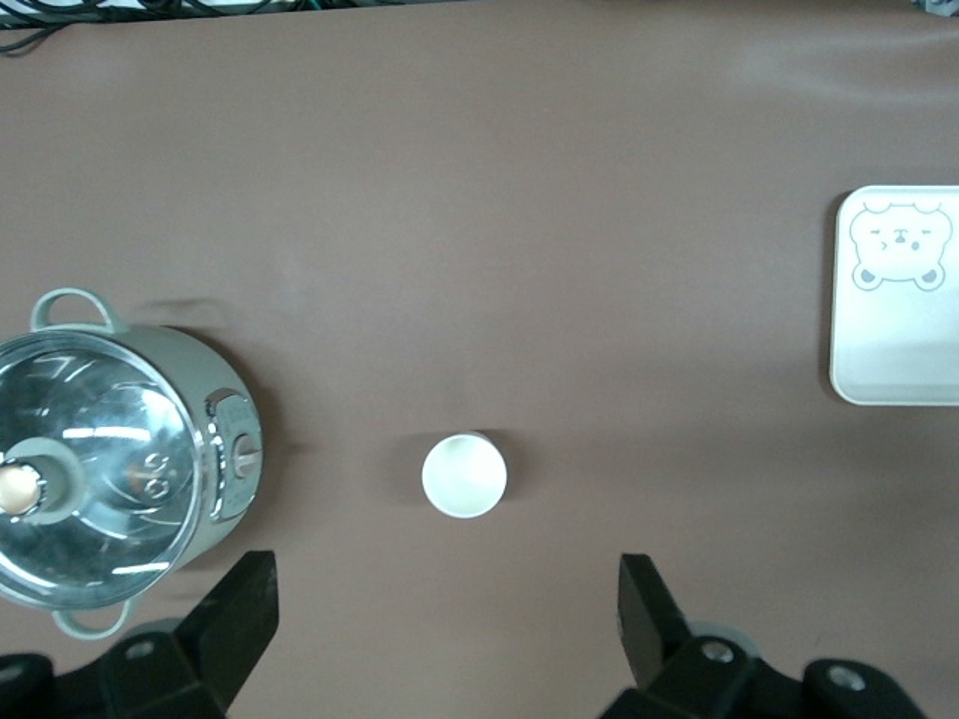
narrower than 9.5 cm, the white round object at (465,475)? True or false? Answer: True
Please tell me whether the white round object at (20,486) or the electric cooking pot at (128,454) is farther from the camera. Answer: The electric cooking pot
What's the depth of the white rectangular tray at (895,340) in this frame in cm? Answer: 59.2 cm
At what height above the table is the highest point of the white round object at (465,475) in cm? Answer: 8.3 cm
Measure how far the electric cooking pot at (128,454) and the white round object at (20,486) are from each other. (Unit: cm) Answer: 13.9 cm
